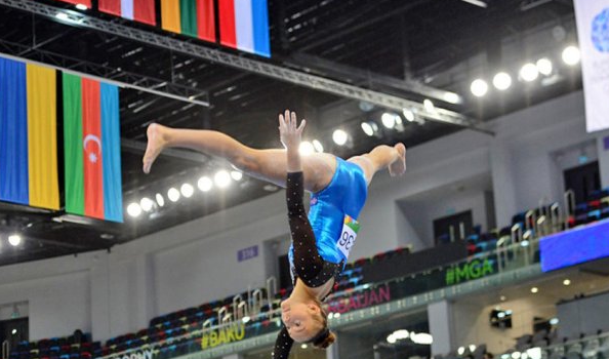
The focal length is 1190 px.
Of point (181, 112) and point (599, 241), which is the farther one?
point (181, 112)

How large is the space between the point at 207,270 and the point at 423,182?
24.0ft

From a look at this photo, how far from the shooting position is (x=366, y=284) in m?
25.3

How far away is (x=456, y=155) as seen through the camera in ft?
90.6

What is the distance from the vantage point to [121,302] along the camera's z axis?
33.4m

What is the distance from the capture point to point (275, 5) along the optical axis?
67.5ft

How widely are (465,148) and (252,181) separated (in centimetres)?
570

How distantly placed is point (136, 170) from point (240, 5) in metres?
12.6

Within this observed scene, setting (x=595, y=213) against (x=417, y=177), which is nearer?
(x=595, y=213)

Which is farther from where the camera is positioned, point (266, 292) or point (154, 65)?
point (266, 292)

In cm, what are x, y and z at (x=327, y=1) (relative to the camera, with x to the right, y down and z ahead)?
(44, -337, 2252)

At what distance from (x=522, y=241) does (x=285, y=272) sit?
9279 mm

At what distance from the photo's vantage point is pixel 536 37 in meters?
25.0

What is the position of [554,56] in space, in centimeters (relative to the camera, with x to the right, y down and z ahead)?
(500, -245, 2394)

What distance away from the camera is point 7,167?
60.2ft

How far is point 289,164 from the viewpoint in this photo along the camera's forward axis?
678cm

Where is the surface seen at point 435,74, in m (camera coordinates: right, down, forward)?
(2.87, -2.31, 26.17)

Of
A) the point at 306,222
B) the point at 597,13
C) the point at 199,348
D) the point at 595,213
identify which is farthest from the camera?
the point at 199,348

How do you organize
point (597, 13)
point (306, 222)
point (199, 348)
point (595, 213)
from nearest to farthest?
1. point (306, 222)
2. point (597, 13)
3. point (595, 213)
4. point (199, 348)

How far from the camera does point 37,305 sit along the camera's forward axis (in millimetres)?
34201

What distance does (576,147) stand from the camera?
1025 inches

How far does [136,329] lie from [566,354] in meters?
16.4

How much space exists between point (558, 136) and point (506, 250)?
4.20 meters
